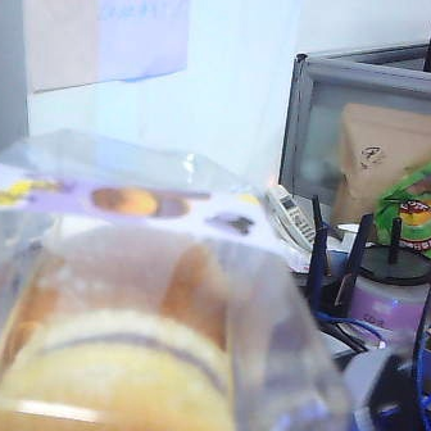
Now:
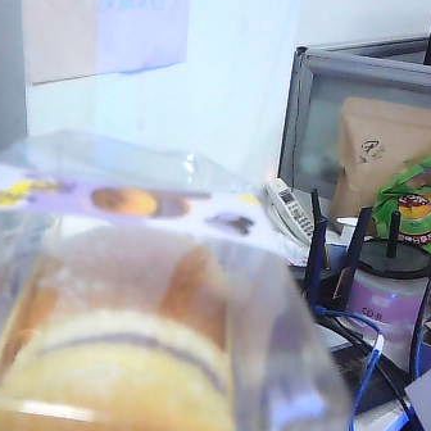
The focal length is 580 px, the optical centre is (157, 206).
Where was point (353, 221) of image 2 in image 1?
[354, 227]
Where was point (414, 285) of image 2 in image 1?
[416, 291]
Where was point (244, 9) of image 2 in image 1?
[244, 17]
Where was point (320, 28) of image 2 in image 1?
[320, 35]
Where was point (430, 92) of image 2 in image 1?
[430, 99]
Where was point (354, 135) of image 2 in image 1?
[355, 142]
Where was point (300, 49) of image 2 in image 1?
[300, 56]
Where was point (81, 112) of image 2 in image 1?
[82, 119]
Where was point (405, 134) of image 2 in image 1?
[406, 140]
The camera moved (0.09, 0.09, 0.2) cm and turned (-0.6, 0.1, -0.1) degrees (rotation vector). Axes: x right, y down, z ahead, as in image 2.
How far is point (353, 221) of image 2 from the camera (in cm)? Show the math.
Same point in image 1: (354, 227)
Lens distortion: small
With the camera's turn undone = (354, 227) rotated by (0.6, -0.1, 0.1) degrees = (353, 221)
Disparity in x = 353 - 353 = 0 px, too small to triangulate
Depth by eye ≈ 104.7 cm
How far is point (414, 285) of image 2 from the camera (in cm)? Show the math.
Same point in image 1: (416, 291)
Lens distortion: small
With the camera's turn undone = (416, 291) rotated by (0.6, -0.1, 0.1) degrees = (414, 285)
Disparity in x = 414 - 414 = 0 px, too small to triangulate
Depth by eye ≈ 94.4 cm
